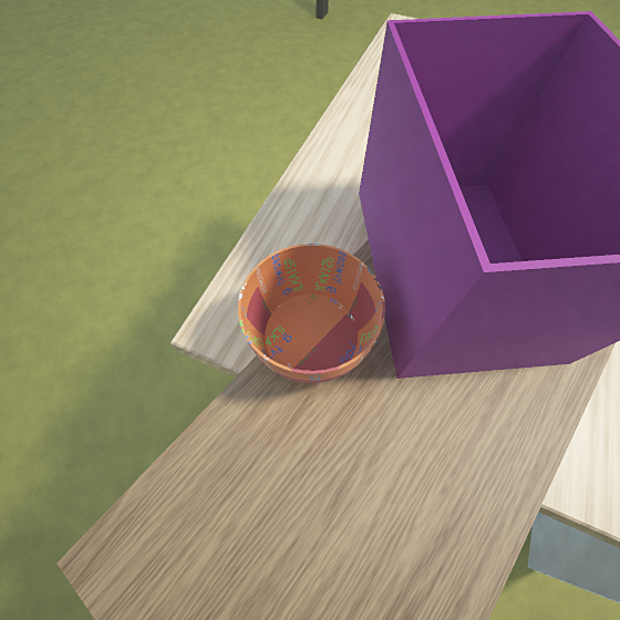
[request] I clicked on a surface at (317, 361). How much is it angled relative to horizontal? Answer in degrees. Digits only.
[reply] 0
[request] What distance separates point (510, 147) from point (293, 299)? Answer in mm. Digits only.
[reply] 283
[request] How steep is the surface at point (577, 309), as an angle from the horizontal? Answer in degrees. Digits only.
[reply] 90
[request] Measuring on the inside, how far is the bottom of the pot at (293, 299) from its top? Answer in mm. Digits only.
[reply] 61
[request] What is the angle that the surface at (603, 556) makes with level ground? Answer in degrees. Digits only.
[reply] 90
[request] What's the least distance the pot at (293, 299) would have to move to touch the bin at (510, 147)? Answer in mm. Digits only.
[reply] 17
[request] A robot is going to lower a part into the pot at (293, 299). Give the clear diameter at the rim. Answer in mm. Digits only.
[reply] 108
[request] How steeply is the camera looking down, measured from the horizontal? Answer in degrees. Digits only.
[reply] 63
